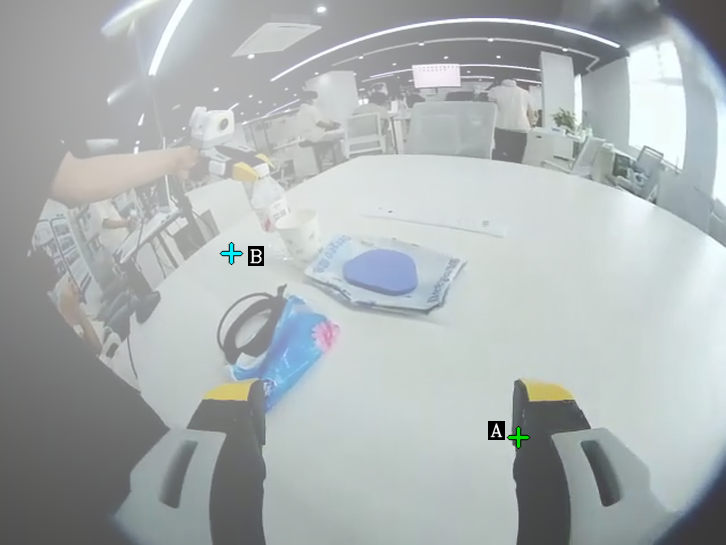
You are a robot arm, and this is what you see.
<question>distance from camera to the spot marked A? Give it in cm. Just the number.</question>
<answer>6.6</answer>
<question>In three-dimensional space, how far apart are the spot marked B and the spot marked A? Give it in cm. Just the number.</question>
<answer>61.4</answer>
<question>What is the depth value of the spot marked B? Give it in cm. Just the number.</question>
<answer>50.0</answer>
